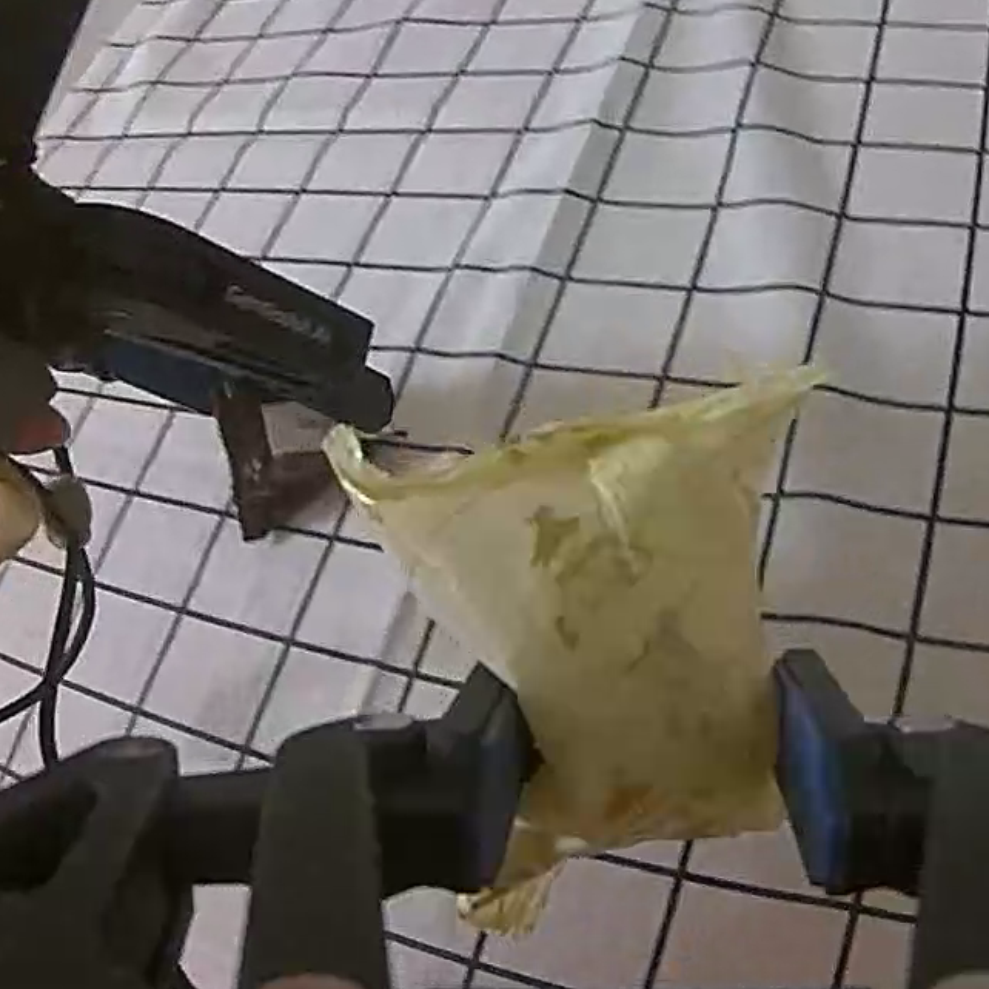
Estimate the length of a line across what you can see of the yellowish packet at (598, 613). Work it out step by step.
Actual span: about 5.0 cm
Opposite edges: (574, 421), (628, 843)
Span in the image = sqrt((628 - 574)^2 + (843 - 421)^2) = 425 px
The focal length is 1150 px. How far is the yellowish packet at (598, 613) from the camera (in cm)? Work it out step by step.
Depth = focal length * actual span / span in the image = 1150 * 5.0 / 425 = 13.5 cm
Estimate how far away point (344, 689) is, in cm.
33.2
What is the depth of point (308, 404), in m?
0.300
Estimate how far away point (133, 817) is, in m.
0.076
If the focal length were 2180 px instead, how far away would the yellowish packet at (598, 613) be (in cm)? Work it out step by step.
Depth = focal length * actual span / span in the image = 2180 * 5.0 / 425 = 25.6 cm
